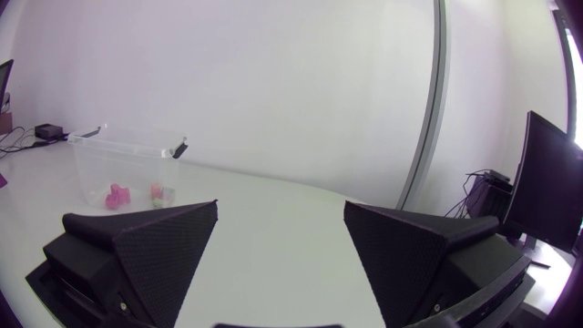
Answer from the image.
Please estimate how far the surface at x=354, y=64 lies from the surface at x=341, y=222. Answer in centimeters.
Answer: about 58.1 cm
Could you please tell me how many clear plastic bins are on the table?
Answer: There is one clear plastic bin.
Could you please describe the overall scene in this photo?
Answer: A dark two-fingered gripper reaches over a white tabletop, with a plain white wall behind it. On the left, a clear plastic bin holds a few small items, including a pink one, and there are some cables and a small black device nearby. A black monitor stands on the right.
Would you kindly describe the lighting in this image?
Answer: Bright, with a slight purplish tint.
